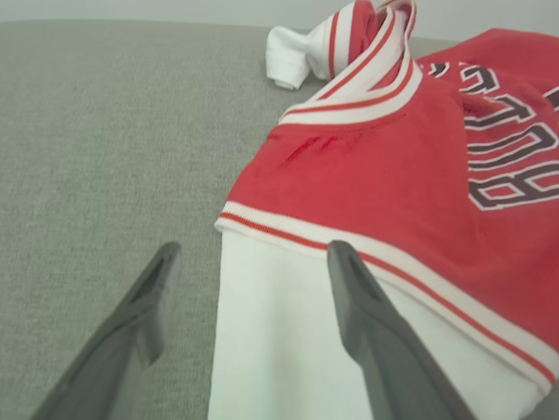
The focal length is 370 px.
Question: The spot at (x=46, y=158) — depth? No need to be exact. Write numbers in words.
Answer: Twenty centimetres.

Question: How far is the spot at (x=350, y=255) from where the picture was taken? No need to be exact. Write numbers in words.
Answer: Ten centimetres.

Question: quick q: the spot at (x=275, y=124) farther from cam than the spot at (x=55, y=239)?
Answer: Yes.

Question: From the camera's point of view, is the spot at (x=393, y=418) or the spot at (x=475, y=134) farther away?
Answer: The spot at (x=475, y=134).

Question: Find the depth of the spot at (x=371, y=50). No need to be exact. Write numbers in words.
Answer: Twenty-five centimetres.

